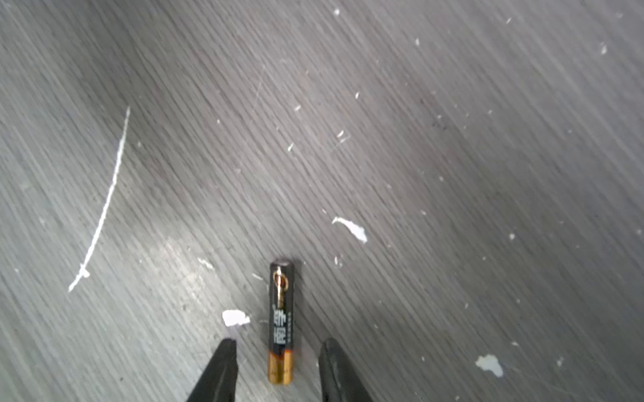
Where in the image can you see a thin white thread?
[105, 207]

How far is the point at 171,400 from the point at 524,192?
169mm

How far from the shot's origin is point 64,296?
0.363 ft

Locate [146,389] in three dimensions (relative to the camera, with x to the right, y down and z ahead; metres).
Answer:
(-0.075, 0.075, 0.114)

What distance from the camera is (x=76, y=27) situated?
0.368 feet

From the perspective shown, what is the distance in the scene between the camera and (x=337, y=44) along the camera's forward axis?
125 millimetres

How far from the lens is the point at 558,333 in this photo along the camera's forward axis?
13.3 centimetres

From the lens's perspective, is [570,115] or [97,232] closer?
[97,232]

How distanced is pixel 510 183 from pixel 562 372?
0.07 metres

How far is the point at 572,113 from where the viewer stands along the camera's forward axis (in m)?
0.14

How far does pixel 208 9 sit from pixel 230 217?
88mm

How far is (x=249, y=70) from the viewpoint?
0.12 m

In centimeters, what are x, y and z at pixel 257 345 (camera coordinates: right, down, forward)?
(-2.8, 5.7, 11.9)

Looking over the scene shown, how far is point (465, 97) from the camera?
0.428 feet

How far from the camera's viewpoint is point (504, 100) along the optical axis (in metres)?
0.13

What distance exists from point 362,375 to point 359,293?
0.03 m

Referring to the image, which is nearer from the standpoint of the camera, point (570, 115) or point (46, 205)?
point (46, 205)
